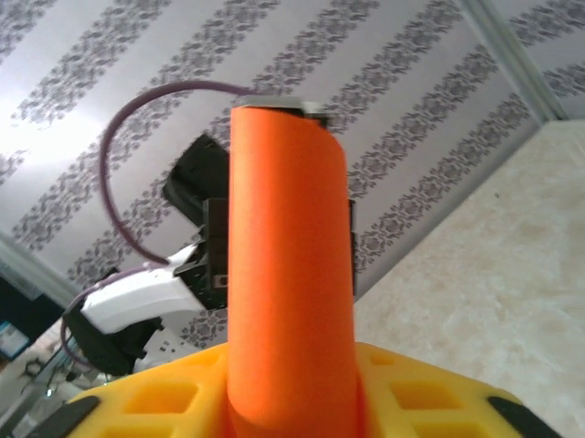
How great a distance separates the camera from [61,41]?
0.662 metres

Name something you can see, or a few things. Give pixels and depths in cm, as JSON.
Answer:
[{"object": "paper", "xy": [288, 274], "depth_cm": 6.4}]

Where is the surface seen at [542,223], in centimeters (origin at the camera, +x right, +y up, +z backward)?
(41.5, 0.0, -59.2)

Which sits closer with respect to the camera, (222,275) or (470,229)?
(222,275)

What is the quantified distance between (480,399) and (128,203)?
773 millimetres

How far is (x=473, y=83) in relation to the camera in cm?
72.7

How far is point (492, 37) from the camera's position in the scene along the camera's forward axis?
70.5 centimetres

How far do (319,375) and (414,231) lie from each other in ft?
2.603

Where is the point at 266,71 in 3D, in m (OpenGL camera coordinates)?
(-0.052, 0.297, -0.703)

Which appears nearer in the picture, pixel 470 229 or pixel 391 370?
pixel 391 370

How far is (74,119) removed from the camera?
0.695 meters

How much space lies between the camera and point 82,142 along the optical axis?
70.7 cm

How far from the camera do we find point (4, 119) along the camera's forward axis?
0.688m

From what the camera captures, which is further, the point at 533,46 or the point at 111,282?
the point at 533,46

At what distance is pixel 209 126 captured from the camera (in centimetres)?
70.9

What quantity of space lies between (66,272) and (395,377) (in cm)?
87.1

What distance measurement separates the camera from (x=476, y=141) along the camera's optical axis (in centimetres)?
76.0

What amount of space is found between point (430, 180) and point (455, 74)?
0.218 m
